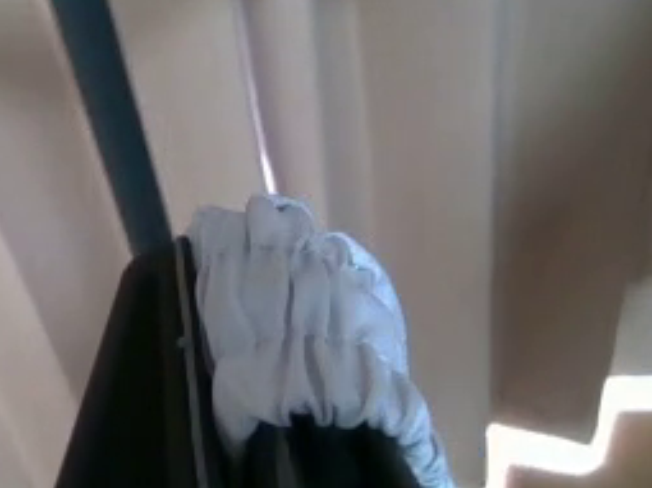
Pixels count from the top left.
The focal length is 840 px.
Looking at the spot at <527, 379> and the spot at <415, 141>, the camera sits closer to the spot at <415, 141>.
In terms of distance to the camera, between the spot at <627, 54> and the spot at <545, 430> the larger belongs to the spot at <545, 430>.
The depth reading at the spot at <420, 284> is 857 mm.
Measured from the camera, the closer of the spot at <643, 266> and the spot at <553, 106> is the spot at <553, 106>.
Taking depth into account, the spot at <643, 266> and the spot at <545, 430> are 302 mm apart.
